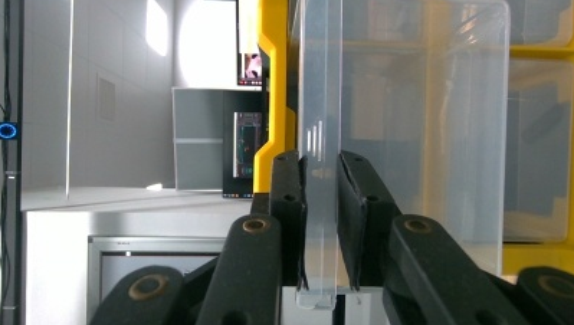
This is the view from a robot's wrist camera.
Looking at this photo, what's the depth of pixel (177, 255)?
1.34 m.
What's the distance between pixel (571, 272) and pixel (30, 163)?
2.73 m.
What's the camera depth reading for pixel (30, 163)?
2.12 m.
